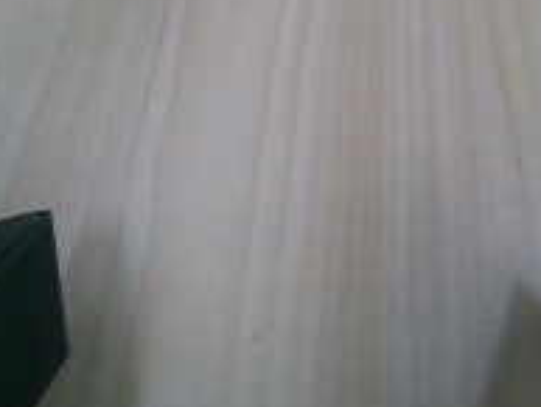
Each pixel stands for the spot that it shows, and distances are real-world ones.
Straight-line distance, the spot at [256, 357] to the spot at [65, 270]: 3.6 cm.
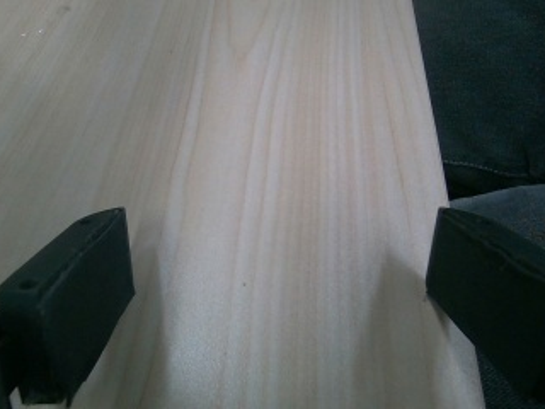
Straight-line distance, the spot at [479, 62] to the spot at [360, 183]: 20.6 cm.
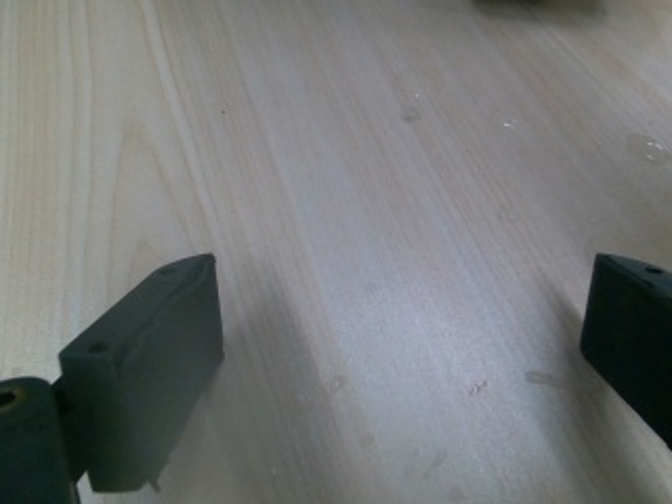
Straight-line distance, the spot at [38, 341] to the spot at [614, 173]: 15.1 cm.
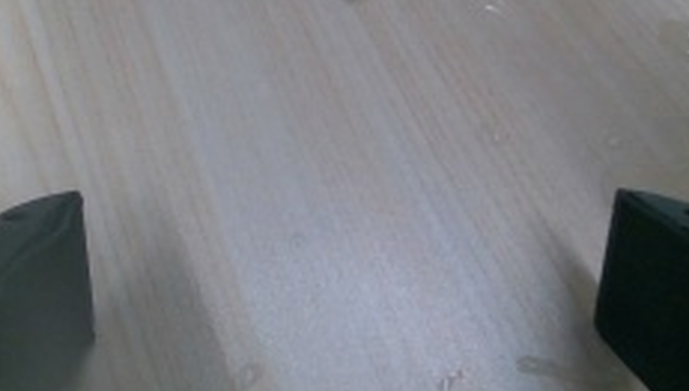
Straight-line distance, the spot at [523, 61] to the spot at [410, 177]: 3.6 cm.
